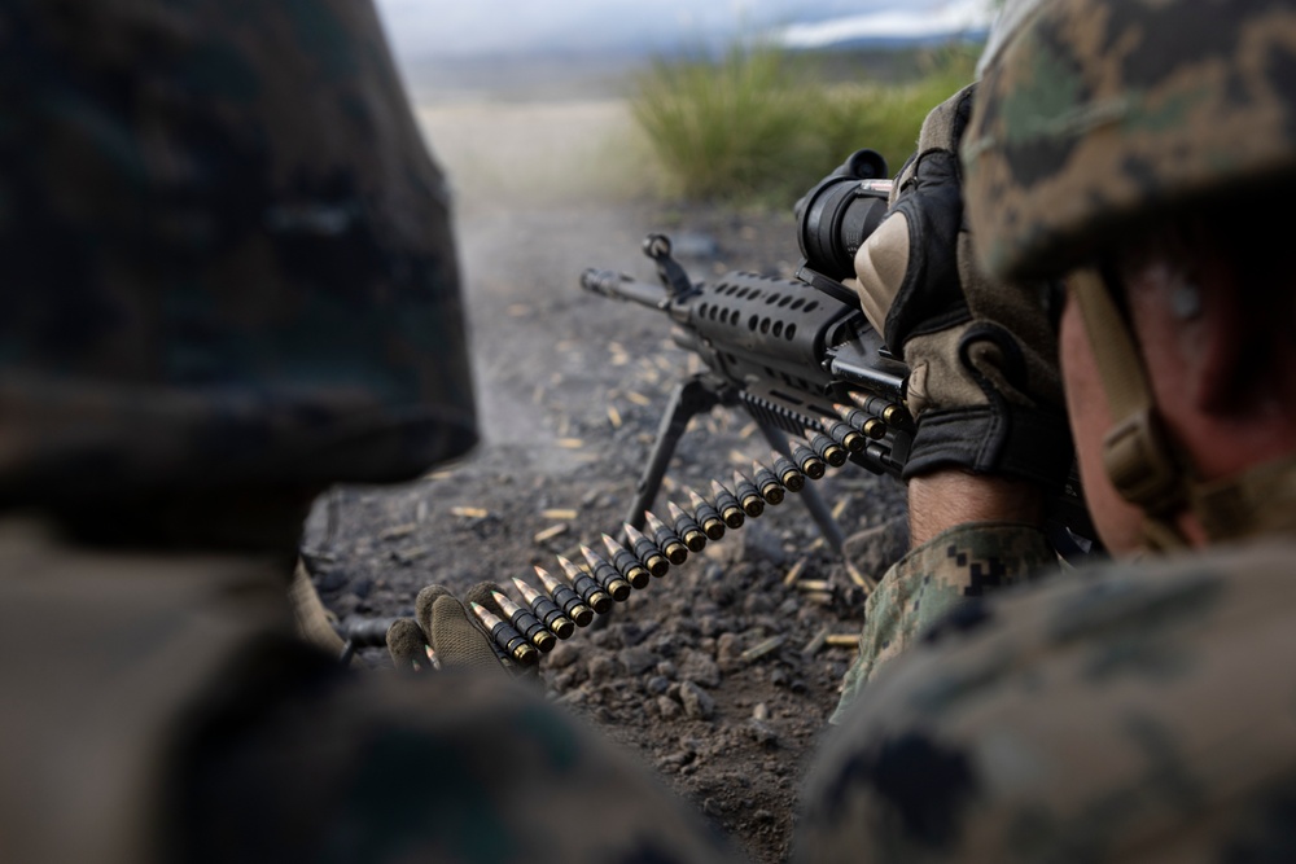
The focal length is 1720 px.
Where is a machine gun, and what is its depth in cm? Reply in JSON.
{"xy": [791, 372], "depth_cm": 97.4}
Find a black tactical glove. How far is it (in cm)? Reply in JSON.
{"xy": [960, 324], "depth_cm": 77.9}
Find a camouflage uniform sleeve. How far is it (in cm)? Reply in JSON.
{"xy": [940, 590], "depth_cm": 74.2}
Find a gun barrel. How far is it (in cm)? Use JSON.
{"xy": [624, 288], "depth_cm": 114.7}
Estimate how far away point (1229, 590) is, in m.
0.501
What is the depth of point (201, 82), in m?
0.526
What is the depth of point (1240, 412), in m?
0.558
